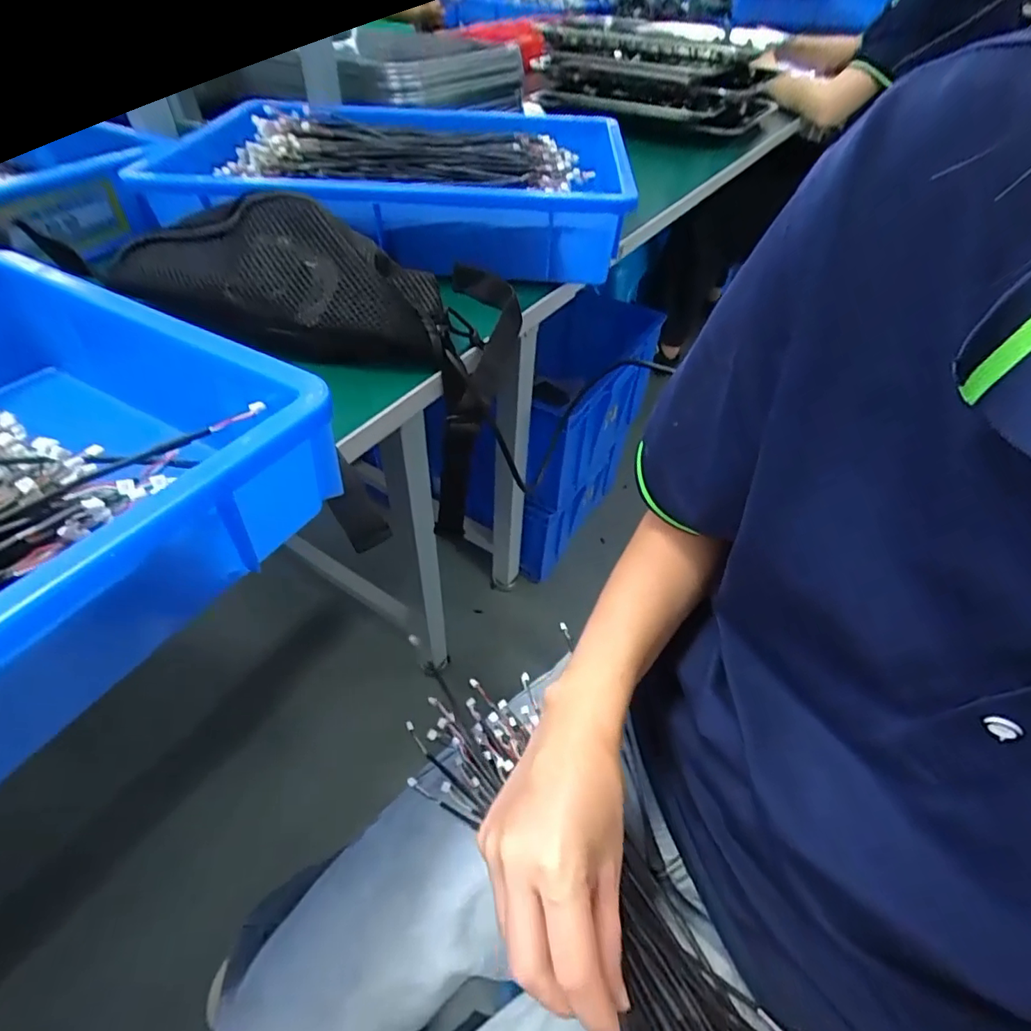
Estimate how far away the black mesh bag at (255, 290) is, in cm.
40.3
